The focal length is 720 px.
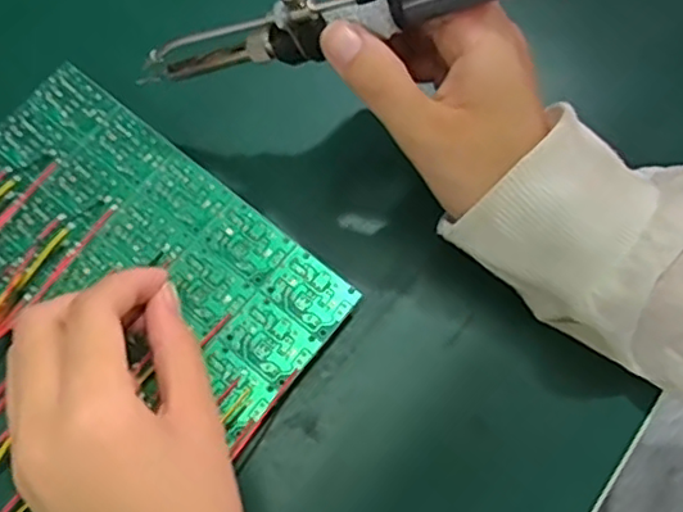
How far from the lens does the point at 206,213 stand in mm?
305

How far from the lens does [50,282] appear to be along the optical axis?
29.4 cm

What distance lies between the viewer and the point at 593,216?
272 millimetres

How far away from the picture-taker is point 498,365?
30.8 cm

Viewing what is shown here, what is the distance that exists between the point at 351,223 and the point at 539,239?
0.288 ft

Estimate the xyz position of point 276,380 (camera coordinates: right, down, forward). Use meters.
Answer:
(-0.026, 0.049, 0.285)

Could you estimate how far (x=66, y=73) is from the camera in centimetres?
32.1

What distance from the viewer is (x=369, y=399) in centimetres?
30.1

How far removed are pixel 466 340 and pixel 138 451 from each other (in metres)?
0.150

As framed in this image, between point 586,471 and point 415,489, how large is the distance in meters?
0.068

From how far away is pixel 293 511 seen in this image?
286mm

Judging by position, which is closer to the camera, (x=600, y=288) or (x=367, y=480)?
(x=600, y=288)

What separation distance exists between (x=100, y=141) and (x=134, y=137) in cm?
1.5

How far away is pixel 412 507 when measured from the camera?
0.292 m

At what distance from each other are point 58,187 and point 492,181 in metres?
0.183

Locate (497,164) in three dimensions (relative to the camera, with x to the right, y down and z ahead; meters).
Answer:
(0.055, -0.033, 0.262)

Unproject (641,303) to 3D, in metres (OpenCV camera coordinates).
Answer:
(0.104, 0.016, 0.260)

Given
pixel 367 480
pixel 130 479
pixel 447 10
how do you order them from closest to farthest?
pixel 130 479 → pixel 447 10 → pixel 367 480

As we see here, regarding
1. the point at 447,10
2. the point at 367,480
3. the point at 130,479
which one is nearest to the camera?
the point at 130,479

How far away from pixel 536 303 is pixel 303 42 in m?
0.137

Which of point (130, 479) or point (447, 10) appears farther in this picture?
point (447, 10)

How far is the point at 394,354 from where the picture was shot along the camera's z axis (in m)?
0.307
